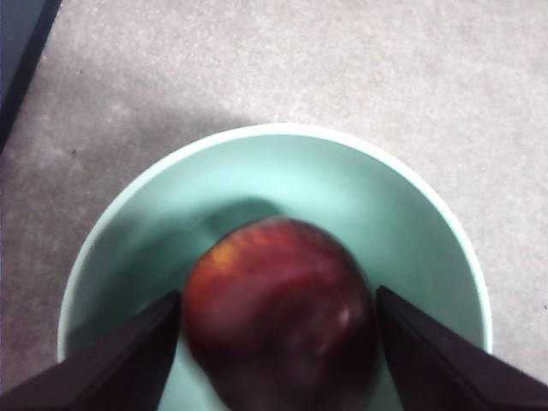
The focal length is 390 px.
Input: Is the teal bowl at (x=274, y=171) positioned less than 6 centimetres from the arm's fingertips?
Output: yes
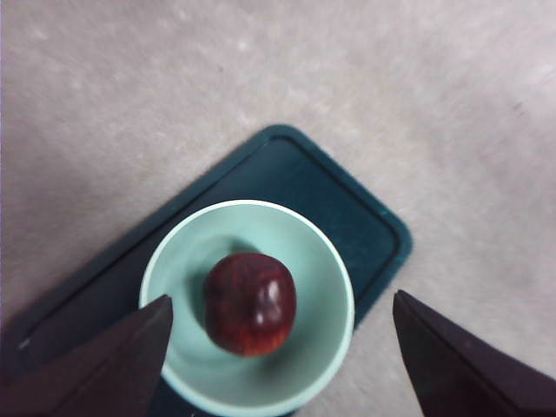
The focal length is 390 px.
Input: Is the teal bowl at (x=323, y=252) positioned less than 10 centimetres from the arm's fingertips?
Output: no
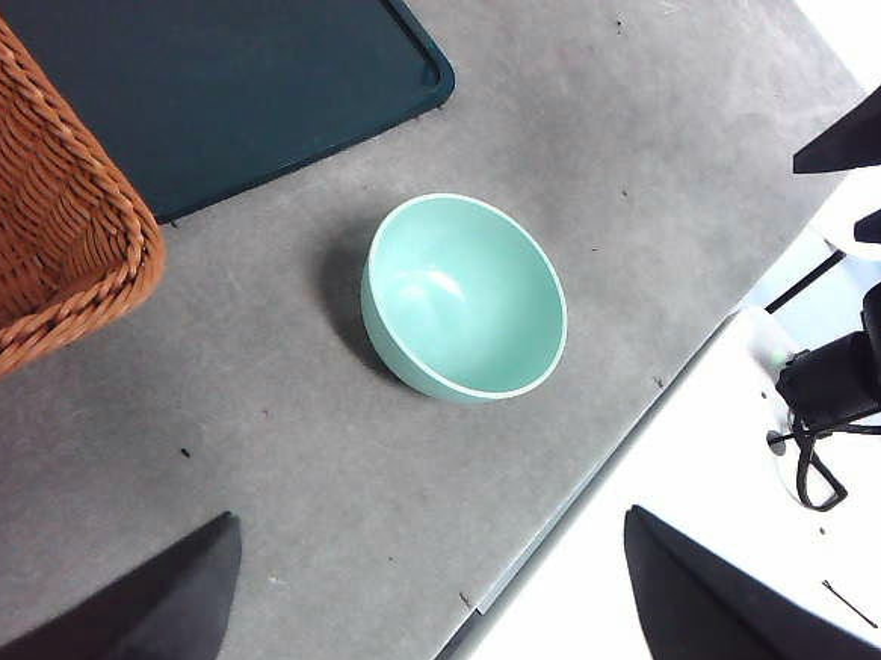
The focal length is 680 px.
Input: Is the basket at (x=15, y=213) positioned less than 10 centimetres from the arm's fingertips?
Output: no
